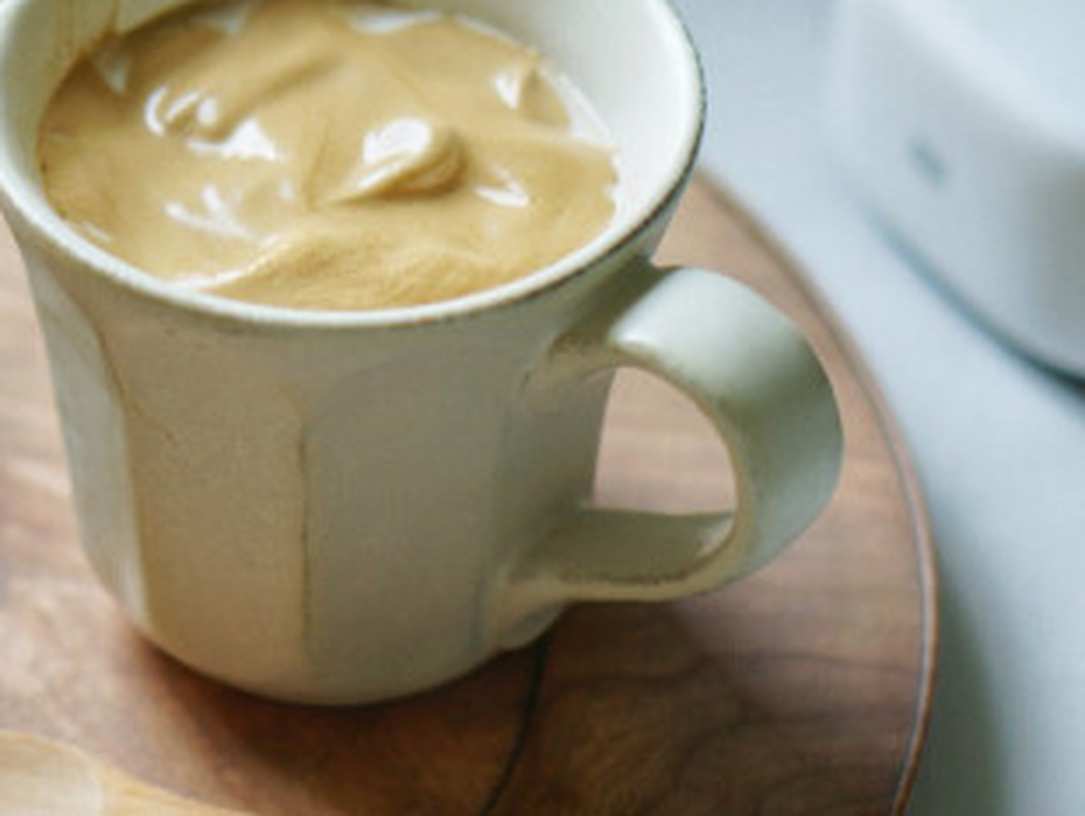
What's the 3D distance the ceramic mug at pixel (393, 408) to the dalgona coffee at pixel (327, 148)? Roughly is fine. -> Straight line: 0.04 m.
What's the length of the vector from the mug handle at pixel (740, 411) to the point at (222, 569)? Roughly is fine. -> Somewhere around 0.07 m.
The ceramic mug at pixel (393, 408) is how far from the camera? Roughly is fine. -> I'd estimate 0.40 m.
Find the distance between the dalgona coffee and the camera. Roughly is fine. -> The camera is 0.42 m from the dalgona coffee.
Estimate how far from the lens the mug handle at pixel (740, 411) is. Roughly is fine. -> That's 0.39 m.
What's the range from the camera to the point at (376, 194)? Roughly is fine. -> It's roughly 0.41 m from the lens.
Determine the distance from the point at (589, 12) to the point at (222, 576). Roughly is fine. -> The distance is about 0.09 m.
